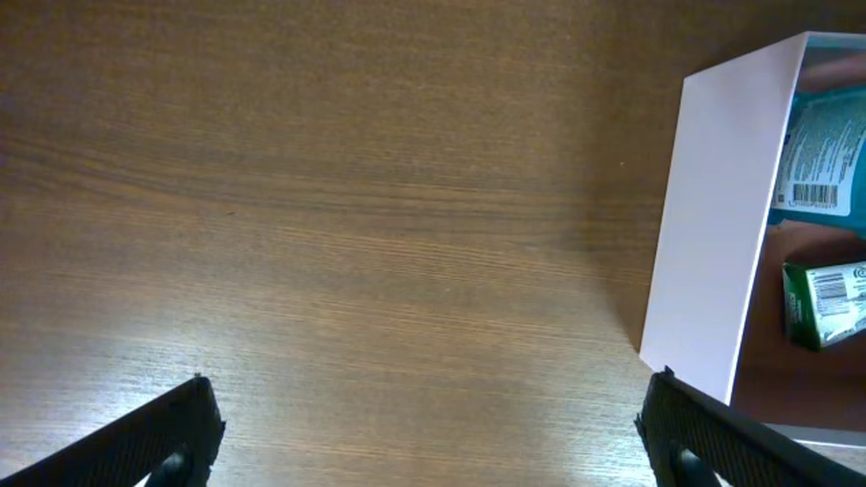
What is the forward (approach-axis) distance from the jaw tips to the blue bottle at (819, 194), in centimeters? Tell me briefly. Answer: 12.6 cm along the approach axis.
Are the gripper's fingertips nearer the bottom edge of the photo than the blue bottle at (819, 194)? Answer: Yes.
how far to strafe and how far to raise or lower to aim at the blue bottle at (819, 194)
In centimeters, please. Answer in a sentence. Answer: Move 18.4 cm to the right and 0.3 cm up.
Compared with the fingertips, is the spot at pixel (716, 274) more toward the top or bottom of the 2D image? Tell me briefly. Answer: The spot at pixel (716, 274) is closer to the top edge than the fingertips.
